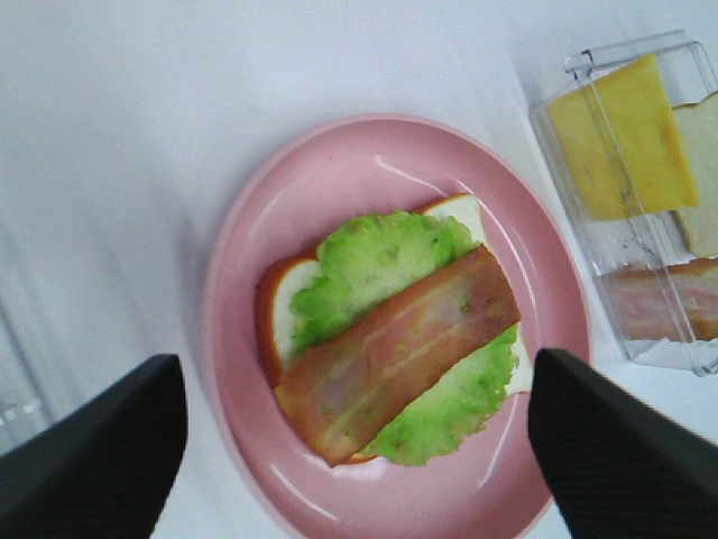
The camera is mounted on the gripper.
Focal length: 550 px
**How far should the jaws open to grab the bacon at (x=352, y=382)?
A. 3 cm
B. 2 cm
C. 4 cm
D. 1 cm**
C

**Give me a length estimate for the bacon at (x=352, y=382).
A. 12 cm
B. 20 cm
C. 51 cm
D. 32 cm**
A

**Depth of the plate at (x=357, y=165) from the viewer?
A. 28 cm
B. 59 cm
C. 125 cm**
A

